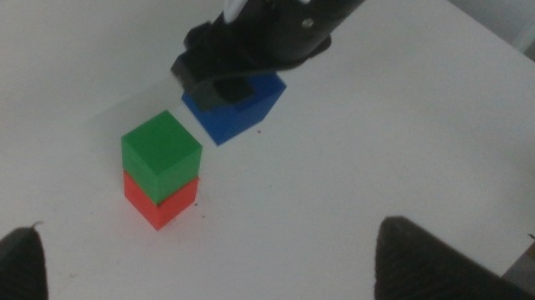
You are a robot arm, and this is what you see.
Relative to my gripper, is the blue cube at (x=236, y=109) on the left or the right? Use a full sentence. Measured against the claw, the blue cube at (x=236, y=109) lies right.
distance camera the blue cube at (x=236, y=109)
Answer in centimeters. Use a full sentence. The distance from the camera to the blue cube at (x=236, y=109) is 38.7 centimeters.
